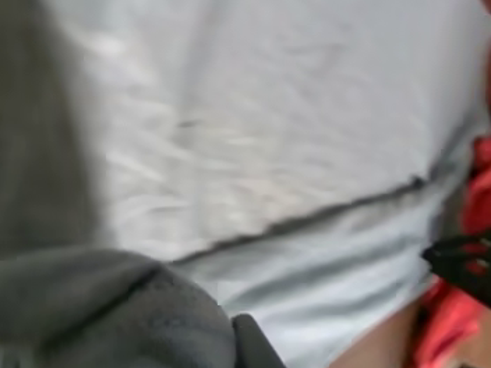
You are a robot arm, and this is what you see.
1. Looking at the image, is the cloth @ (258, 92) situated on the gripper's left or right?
Right for the cloth @ (258, 92).
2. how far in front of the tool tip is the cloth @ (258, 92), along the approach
The cloth @ (258, 92) is 0.139 meters ahead.
